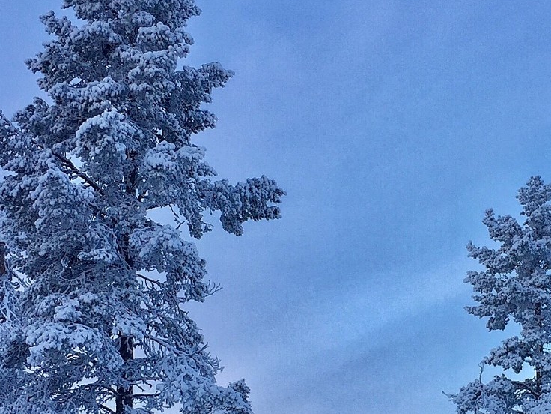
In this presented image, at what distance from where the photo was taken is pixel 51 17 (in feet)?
88.0

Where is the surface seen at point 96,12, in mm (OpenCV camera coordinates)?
(-4702, -5268, 26212)

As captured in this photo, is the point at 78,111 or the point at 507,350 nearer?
the point at 78,111

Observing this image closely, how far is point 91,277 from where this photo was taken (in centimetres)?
2451

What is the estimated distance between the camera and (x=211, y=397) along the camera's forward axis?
2376cm

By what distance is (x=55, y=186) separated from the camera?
22861 millimetres

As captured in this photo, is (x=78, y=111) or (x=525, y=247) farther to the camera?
(x=525, y=247)

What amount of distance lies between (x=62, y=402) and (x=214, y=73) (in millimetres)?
9862

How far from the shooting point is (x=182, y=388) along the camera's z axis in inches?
903

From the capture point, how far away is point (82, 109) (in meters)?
25.6

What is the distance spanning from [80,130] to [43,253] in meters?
3.59

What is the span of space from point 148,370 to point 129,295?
77.8 inches

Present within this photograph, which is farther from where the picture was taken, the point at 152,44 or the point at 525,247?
the point at 525,247

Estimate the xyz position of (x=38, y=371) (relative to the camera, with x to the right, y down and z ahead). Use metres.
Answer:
(-6.02, 4.33, 24.27)

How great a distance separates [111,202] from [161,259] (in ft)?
7.26

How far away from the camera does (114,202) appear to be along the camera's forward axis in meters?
25.0

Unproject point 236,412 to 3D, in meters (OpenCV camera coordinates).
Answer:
(-1.95, 10.78, 46.54)

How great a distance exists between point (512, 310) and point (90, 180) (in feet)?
53.5

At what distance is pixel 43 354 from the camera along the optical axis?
76.3ft

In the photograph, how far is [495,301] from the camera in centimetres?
3273

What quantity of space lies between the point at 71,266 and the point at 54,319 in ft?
8.19
